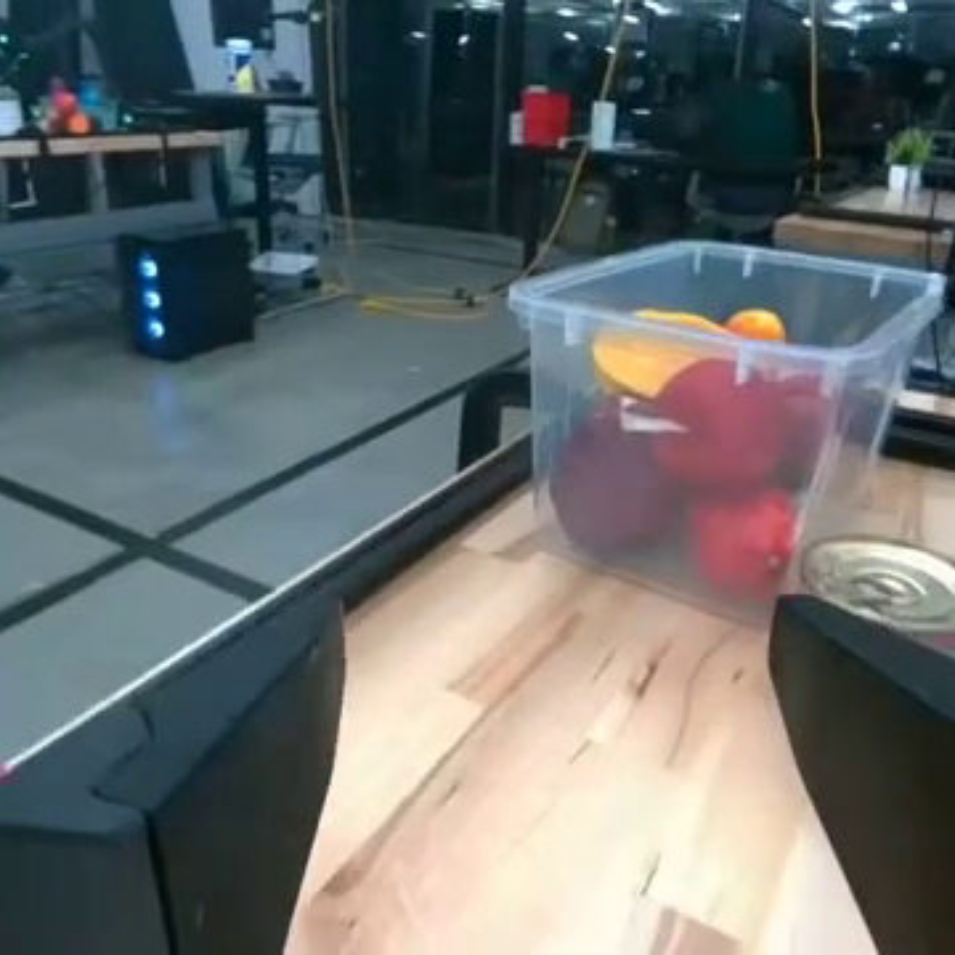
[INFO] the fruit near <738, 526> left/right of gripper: right
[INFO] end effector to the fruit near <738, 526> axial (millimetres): 291
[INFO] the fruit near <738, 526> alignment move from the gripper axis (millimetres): 108 right and 107 down
